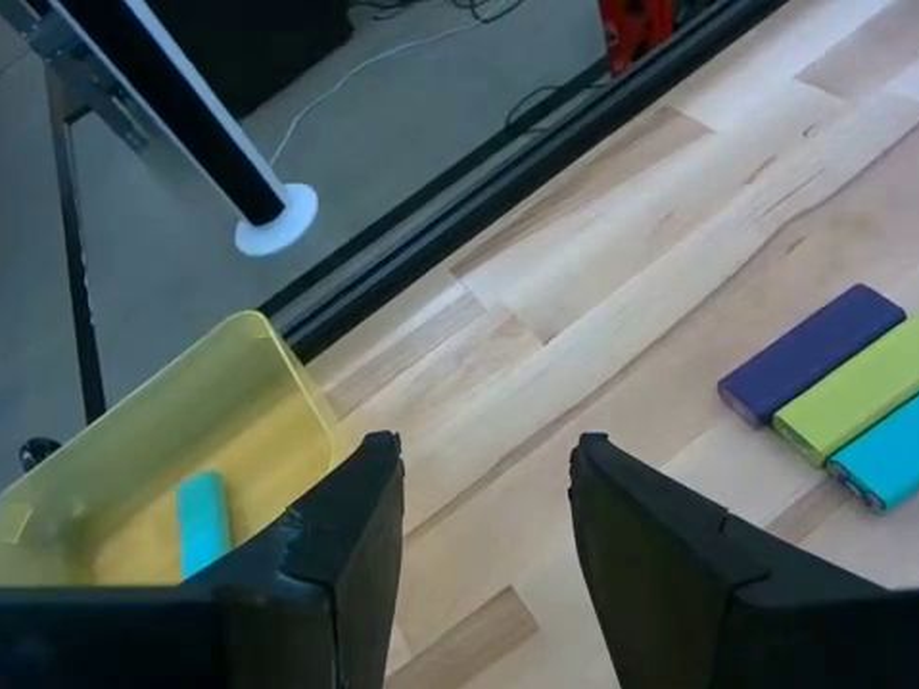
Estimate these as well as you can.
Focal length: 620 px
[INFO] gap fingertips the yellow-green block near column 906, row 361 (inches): 9
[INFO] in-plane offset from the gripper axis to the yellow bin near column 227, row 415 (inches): left: 5 / down: 4
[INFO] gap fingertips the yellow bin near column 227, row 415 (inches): 11
